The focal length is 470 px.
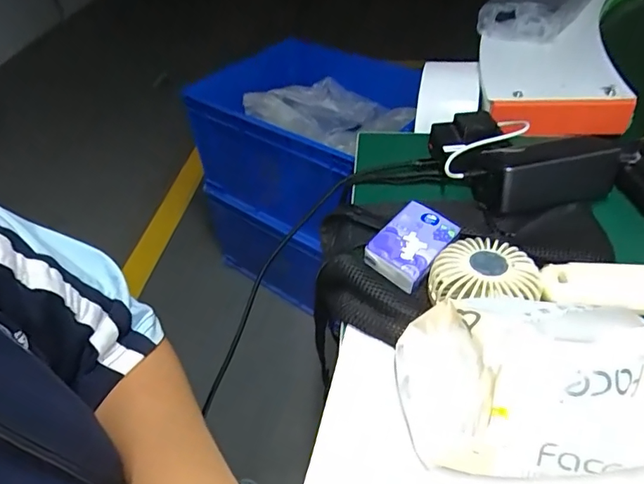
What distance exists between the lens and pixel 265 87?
1211 mm

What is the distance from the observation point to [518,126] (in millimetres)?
527

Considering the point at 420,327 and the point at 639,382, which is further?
the point at 420,327

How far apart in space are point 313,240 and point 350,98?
472 millimetres

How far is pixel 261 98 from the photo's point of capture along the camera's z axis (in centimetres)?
122.4

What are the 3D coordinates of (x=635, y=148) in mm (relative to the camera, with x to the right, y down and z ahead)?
(387, -115, 576)

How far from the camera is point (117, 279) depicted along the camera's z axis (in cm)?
31.9

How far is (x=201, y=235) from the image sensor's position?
1501 mm

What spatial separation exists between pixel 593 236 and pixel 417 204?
0.193 m

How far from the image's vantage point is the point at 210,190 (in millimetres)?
1300

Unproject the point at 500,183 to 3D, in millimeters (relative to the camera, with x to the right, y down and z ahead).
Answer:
(177, -58, 465)

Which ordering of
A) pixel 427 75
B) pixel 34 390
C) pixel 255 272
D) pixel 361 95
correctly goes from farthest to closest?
pixel 255 272, pixel 361 95, pixel 427 75, pixel 34 390

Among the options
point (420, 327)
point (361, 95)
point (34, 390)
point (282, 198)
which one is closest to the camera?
point (34, 390)

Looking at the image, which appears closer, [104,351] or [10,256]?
[10,256]

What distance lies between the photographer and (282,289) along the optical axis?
1.358 m

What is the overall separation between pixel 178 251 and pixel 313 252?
576mm

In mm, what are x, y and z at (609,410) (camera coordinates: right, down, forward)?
(158, 92, 256)

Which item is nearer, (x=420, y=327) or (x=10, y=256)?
(x=10, y=256)

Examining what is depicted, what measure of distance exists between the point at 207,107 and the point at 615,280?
3.106ft

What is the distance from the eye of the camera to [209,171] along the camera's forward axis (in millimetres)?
1260

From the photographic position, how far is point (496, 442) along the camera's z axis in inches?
10.71

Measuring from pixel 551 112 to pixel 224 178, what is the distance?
2.732 feet

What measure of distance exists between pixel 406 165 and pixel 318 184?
48.4 centimetres
